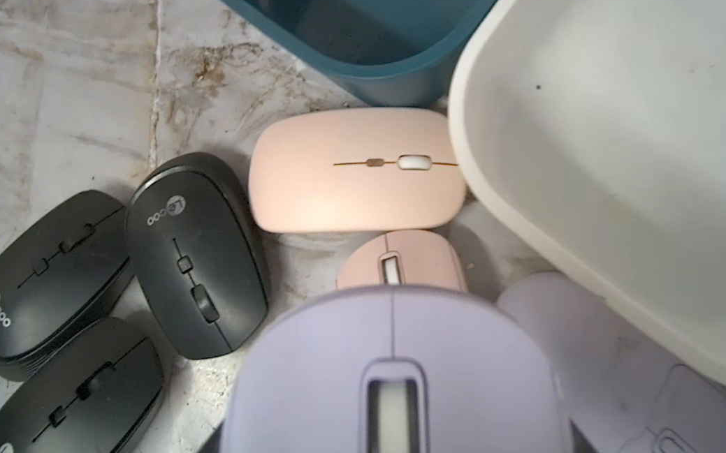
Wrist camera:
sensor-to-surface at [659, 253] distance - 200 millimetres
depth at the surface at [389, 132] - 220 millimetres
est. distance the surface at [520, 137] to the surface at [389, 132] - 65 millimetres
the surface at [550, 242] to the surface at [502, 139] straight line - 82 millimetres
the surface at [550, 242] depth value - 157 millimetres
the surface at [126, 84] vs the surface at [502, 139] nearer camera - the surface at [502, 139]
estimated depth of the surface at [520, 137] - 223 millimetres
